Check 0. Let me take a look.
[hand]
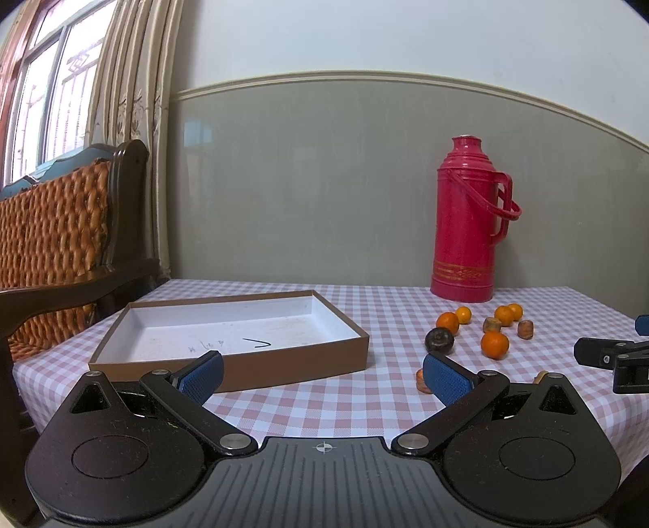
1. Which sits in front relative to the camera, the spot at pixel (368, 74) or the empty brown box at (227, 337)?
The empty brown box at (227, 337).
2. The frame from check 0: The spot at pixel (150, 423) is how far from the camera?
~0.060 meters.
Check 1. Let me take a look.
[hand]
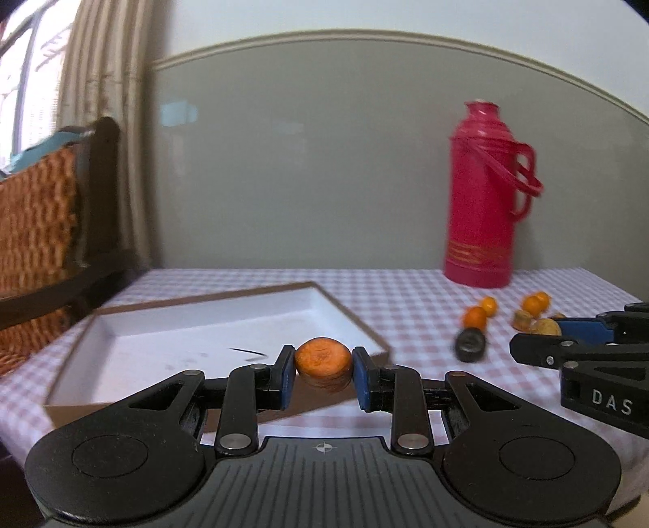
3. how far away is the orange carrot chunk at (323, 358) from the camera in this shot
~0.140 meters.
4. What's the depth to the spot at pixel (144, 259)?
~0.674 meters.
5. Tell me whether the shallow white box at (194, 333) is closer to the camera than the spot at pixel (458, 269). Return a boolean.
True
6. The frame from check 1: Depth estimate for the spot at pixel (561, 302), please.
~0.448 meters.
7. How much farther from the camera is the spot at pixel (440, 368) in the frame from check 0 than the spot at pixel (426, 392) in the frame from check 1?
0.028 meters.
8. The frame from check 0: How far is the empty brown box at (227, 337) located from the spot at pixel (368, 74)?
~0.708 meters.
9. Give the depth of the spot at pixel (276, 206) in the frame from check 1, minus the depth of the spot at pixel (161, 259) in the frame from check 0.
-0.106 meters.
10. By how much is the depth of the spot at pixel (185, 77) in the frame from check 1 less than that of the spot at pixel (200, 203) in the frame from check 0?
0.206 meters.
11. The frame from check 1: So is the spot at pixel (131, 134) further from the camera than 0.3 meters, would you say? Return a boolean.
True
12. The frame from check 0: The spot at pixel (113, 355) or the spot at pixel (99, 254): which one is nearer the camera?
The spot at pixel (113, 355).
